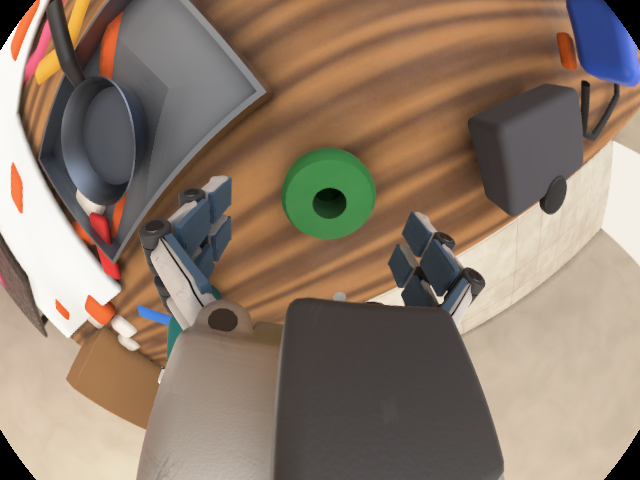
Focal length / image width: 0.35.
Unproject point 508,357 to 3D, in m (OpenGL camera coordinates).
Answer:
(1.749, -1.090, -1.349)

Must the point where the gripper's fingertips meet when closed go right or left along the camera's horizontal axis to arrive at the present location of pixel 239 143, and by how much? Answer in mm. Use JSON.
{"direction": "left", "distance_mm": 73}

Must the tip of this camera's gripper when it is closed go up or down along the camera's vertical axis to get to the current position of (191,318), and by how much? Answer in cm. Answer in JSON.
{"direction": "down", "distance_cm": 3.3}

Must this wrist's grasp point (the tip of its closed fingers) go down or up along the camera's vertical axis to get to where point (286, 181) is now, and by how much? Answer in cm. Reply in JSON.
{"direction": "up", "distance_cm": 3.7}

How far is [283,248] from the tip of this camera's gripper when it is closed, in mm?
110

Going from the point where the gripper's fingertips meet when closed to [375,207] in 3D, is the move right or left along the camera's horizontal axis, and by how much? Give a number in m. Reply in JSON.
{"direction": "right", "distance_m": 0.058}

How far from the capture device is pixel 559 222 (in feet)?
3.637

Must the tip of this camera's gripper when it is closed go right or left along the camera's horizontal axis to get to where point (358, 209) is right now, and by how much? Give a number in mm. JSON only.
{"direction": "right", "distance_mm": 33}

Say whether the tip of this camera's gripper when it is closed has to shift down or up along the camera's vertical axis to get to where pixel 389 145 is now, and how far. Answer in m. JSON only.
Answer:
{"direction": "up", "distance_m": 0.077}

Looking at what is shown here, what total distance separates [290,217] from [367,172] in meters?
0.074

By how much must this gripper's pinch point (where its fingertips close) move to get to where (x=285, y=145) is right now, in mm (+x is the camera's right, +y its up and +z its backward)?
(-30, 74, -38)

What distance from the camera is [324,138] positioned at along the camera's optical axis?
0.185m

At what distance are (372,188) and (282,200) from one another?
0.076 metres

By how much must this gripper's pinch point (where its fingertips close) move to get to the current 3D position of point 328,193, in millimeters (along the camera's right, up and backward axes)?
(9, 34, -63)

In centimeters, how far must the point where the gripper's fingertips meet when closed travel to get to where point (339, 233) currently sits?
5.2

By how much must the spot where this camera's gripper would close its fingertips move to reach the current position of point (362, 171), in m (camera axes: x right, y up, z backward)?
(0.034, 0.043, -0.019)

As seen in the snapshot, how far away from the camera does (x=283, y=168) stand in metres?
0.199

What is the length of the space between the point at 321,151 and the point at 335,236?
7.5cm

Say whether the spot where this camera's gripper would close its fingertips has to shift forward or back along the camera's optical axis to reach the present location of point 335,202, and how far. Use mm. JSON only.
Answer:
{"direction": "forward", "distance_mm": 61}

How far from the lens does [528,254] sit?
1.281 meters
